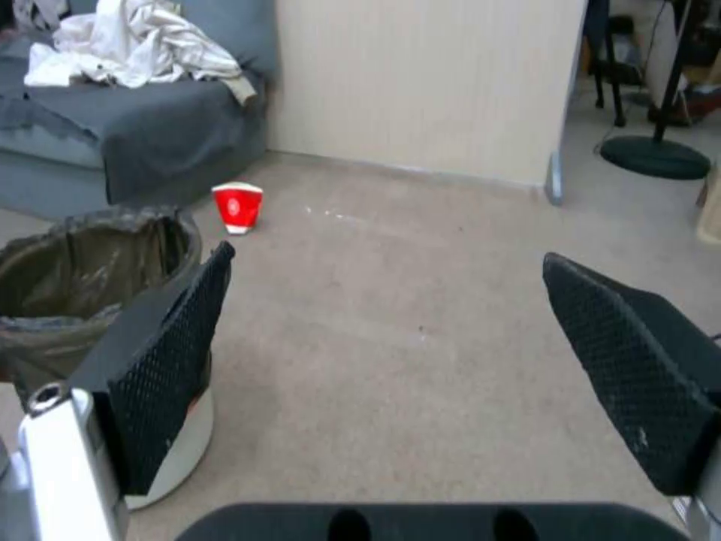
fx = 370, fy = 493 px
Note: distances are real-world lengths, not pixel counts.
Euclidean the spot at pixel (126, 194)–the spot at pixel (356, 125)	35 inches
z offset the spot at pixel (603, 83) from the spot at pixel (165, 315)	97 inches
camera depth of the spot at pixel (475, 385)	27 inches
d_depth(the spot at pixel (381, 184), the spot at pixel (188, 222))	34 inches
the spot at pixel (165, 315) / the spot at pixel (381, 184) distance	54 inches
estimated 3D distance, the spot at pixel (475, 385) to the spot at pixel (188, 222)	21 inches
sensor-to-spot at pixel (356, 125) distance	61 inches
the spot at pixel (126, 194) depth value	40 inches
